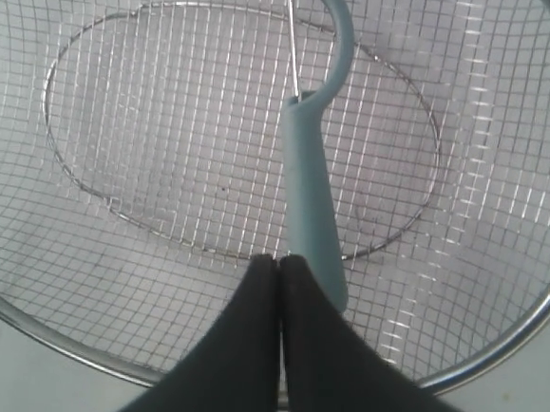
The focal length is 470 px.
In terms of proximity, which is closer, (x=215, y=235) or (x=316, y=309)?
(x=316, y=309)

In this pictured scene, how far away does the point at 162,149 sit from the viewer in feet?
0.80

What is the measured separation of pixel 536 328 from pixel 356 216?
0.09 metres

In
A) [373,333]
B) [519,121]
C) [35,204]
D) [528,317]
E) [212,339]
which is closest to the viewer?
[212,339]

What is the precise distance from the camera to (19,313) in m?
0.21

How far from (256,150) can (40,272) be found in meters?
0.15

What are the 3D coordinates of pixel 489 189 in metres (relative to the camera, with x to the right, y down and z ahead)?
(0.098, -0.008, 0.216)

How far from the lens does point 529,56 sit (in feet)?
0.67

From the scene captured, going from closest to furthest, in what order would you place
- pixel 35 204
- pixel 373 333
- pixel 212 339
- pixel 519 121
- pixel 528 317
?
pixel 212 339 → pixel 528 317 → pixel 519 121 → pixel 373 333 → pixel 35 204

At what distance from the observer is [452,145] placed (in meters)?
0.22

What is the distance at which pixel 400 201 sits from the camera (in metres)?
0.22

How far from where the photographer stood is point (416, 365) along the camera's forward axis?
0.23 m

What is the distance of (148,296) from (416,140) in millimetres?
162

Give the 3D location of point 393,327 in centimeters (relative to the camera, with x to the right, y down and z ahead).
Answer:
(5.8, 5.9, 23.3)

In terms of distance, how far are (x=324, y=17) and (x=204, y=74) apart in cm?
6.6

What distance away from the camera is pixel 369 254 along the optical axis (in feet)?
0.76

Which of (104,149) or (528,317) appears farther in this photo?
(104,149)

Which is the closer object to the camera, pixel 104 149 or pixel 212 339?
pixel 212 339

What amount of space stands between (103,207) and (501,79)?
207mm

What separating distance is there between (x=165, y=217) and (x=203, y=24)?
0.10m

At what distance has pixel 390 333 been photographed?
234mm

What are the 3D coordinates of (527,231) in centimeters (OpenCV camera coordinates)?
(11.4, 1.1, 21.5)

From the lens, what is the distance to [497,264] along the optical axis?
0.22m
